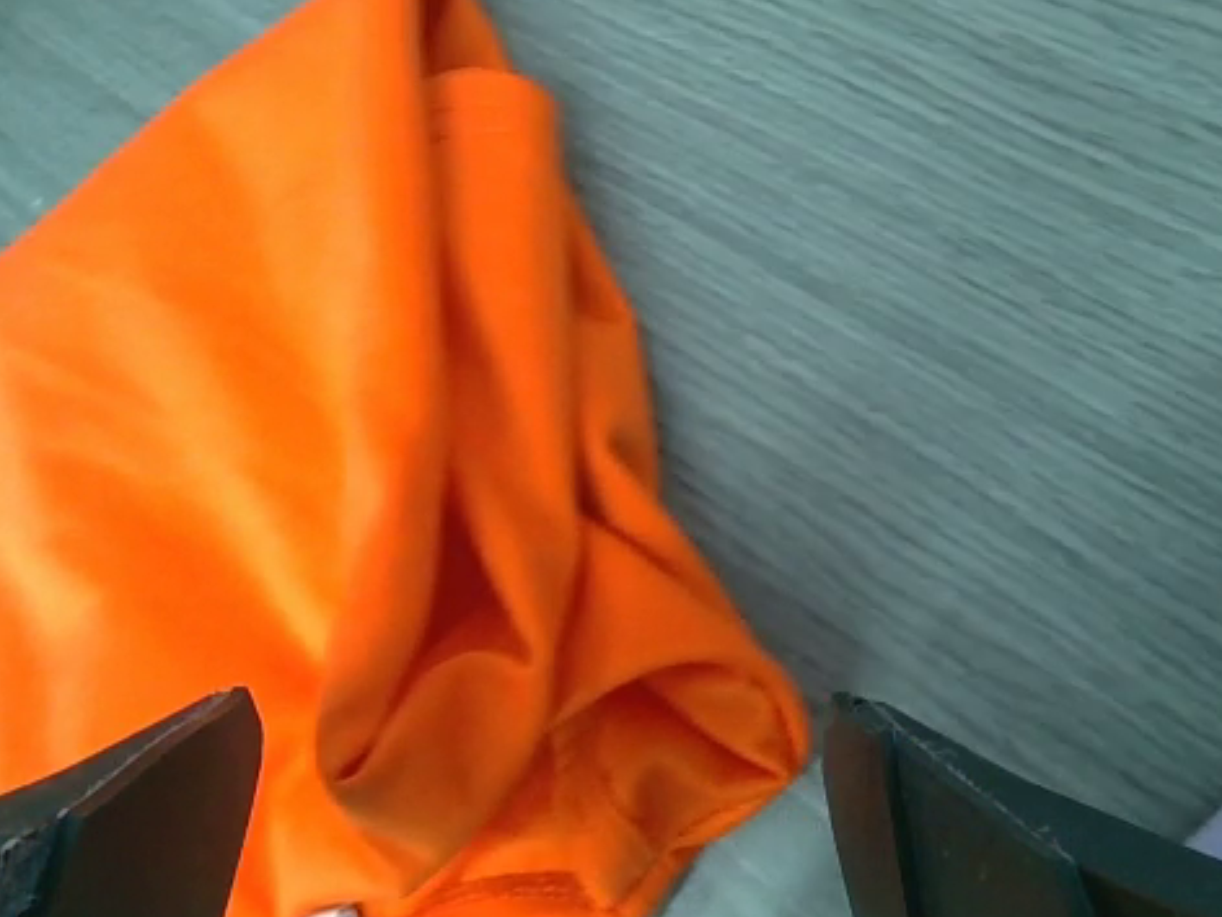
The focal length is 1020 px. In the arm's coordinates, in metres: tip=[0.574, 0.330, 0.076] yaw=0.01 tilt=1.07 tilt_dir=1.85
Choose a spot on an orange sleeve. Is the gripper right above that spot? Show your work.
Orange sleeve: pixel (286, 418)
Going straight down, the gripper lands at: (633, 722)
Error right in the picture ≈ -0.067 m
Error up in the picture ≈ 0.061 m
Picture right, in the arm's axes = (cos(yaw), sin(yaw)) = (cos(0.01), sin(0.01)) = (1.000, 0.010)
Picture up, in the arm's axes = (-sin(yaw), cos(yaw)) = (-0.010, 1.000)
Move = error right · picture right + error up · picture up = -0.067 · (1.000, 0.010) + 0.061 · (-0.010, 1.000) = (-0.068, 0.060) m
Target = tip + move = (0.574, 0.330) + (-0.068, 0.060) = (0.506, 0.390) m
Length of the move = √((-0.068)² + 0.060²) = 0.091 m
Lined up (within 0.02 m)? 0.091 ≥ 0.02, so no
